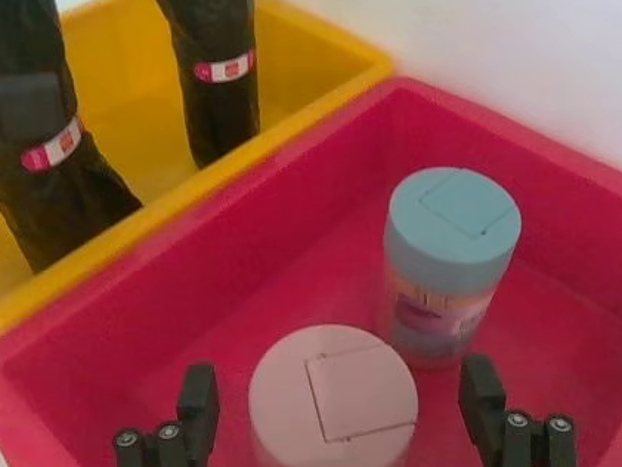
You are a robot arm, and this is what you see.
> Find the depth of the pink-capped jar at (333, 410). Round it. Write numbers in words.
sixteen centimetres
> The spot at pixel (232, 197) — depth? Round it. Write numbers in words.
twenty-four centimetres
> Range to the spot at pixel (19, 172)? Round it. Write numbers in words.
twenty-two centimetres
> How far is the pink-capped jar at (333, 410) from the spot at pixel (464, 86)? Round it. Write numbers in words.
twenty centimetres
> Could you estimate how far the spot at pixel (389, 312) is from the camera? Round it. Write numbers in words.
twenty-four centimetres
> Tell me how far it is between the spot at pixel (19, 172) and the spot at pixel (389, 312). Round it. Write numbers in words.
sixteen centimetres
> Depth reading at the spot at pixel (576, 203)? Round it. Write numbers in words.
twenty-six centimetres
> How much distance separates the camera from the spot at pixel (408, 291)? Round it. Write numbers in words.
twenty-two centimetres
